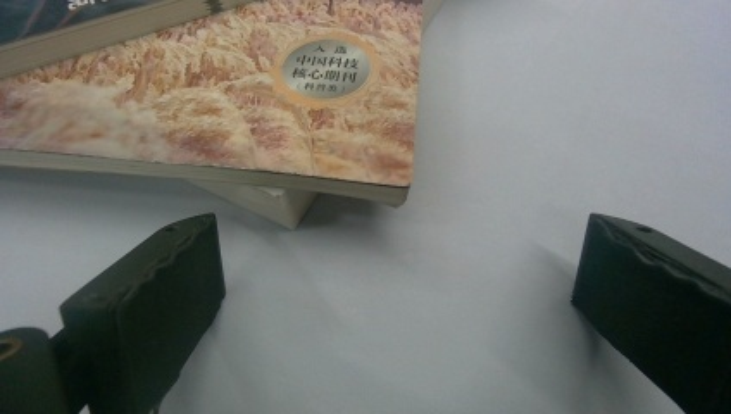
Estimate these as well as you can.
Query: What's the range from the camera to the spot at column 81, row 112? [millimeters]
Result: 96mm
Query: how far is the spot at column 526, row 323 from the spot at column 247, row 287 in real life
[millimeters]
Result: 72mm
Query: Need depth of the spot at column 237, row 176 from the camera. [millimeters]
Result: 88mm
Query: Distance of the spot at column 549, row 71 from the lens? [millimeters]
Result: 138mm
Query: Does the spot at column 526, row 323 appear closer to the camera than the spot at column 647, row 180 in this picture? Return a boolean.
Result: true
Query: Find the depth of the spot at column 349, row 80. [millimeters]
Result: 100mm
